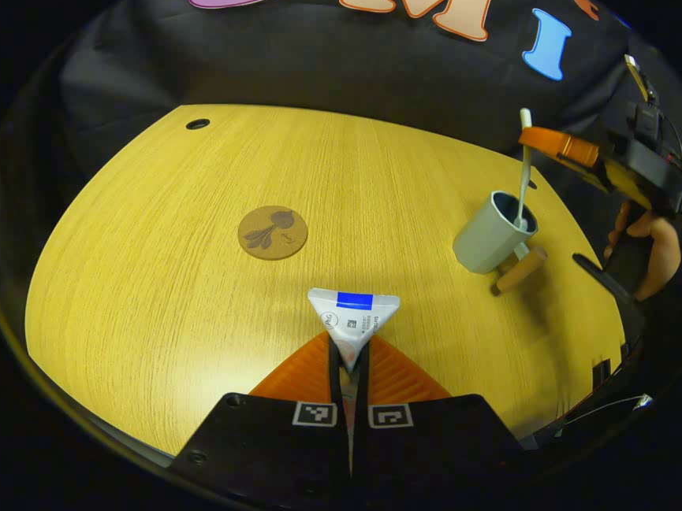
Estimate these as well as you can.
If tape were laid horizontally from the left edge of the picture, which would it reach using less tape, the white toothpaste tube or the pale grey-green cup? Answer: the white toothpaste tube
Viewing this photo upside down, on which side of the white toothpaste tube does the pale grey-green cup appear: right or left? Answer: left
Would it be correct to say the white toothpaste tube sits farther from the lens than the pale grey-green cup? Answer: no
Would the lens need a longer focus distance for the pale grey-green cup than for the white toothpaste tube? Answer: yes
